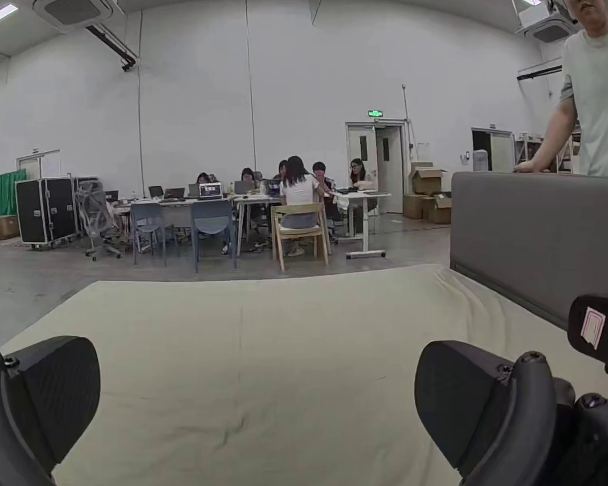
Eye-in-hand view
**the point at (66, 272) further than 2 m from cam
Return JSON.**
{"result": true}

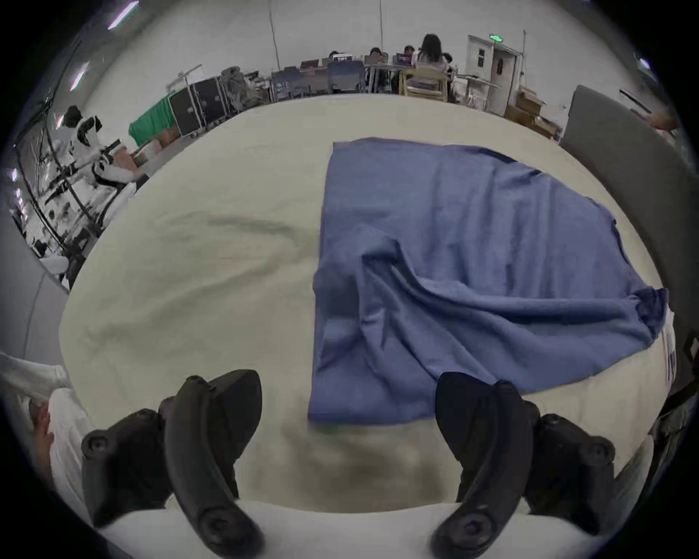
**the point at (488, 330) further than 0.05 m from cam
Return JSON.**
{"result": true}

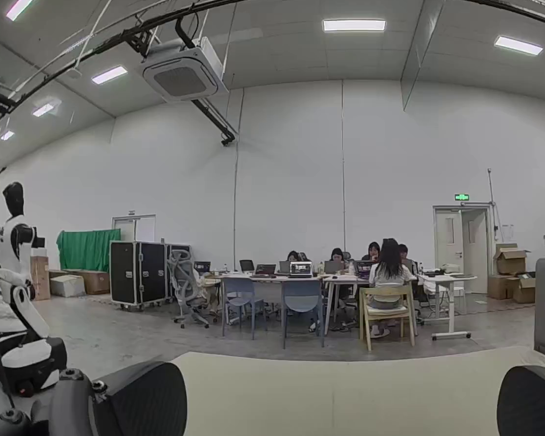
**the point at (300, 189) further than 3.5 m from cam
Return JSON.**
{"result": true}

